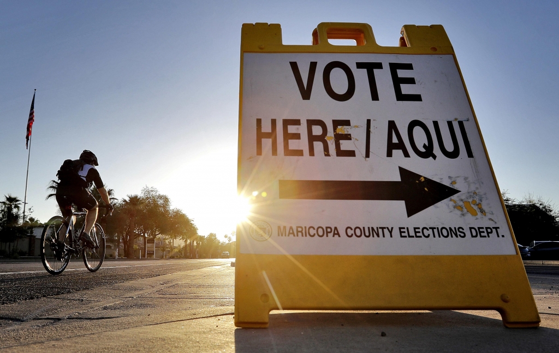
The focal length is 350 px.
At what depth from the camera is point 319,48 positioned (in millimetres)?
2350

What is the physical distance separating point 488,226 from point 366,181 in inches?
27.2

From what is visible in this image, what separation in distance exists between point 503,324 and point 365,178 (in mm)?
989

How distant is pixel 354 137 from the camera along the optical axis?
2090 mm

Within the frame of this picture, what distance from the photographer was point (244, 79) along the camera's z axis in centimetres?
222

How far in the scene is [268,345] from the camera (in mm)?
1363

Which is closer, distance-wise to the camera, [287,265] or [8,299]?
[287,265]

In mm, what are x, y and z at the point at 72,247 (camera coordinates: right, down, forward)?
(-3191, 1105, 5434)

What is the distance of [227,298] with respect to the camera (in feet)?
10.2

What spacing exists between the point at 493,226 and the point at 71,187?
5342 millimetres

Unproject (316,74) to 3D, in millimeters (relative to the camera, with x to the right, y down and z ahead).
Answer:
(241, -659, 2270)

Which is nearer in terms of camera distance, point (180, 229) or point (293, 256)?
point (293, 256)

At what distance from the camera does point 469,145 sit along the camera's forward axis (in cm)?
211

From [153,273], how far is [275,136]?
16.2 ft

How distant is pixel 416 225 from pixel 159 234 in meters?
56.6

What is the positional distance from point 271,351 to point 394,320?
92 cm

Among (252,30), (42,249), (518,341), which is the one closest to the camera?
(518,341)

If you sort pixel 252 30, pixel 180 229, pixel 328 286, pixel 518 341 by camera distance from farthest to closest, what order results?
pixel 180 229 → pixel 252 30 → pixel 328 286 → pixel 518 341

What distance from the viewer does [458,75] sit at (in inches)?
92.0

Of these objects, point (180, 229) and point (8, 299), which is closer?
point (8, 299)

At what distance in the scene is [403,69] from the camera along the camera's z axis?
233cm

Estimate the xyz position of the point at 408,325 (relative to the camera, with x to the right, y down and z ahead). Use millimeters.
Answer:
(641, 743, 1747)

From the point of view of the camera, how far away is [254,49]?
7.61 ft
